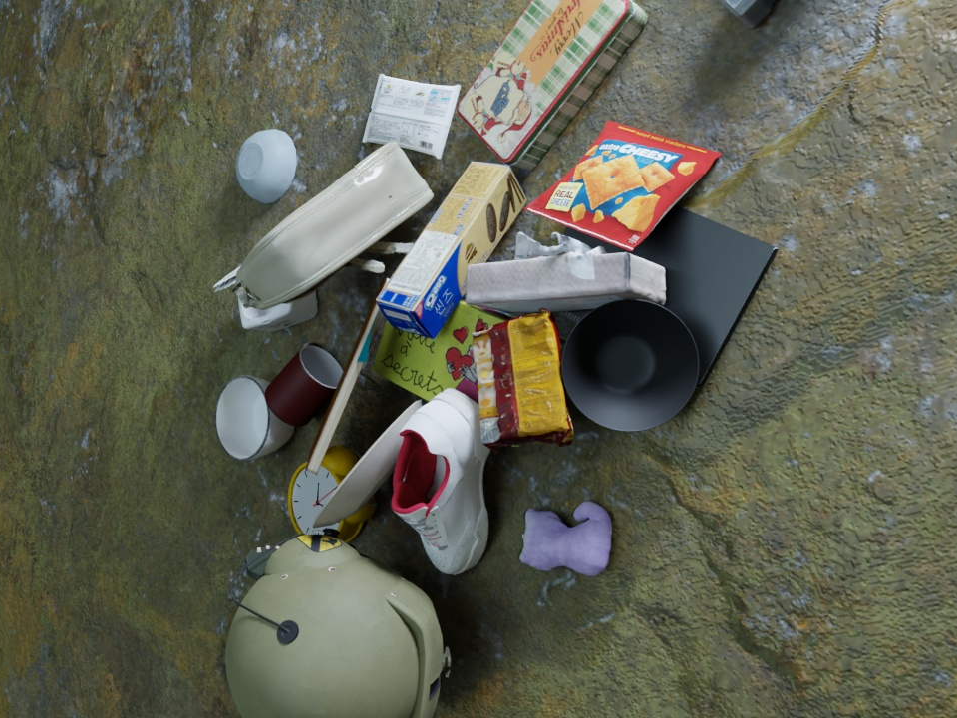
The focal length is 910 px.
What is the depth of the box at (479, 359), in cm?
101.8
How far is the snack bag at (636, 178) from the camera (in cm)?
90.3
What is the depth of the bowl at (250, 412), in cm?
126.2
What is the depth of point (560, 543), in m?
0.94
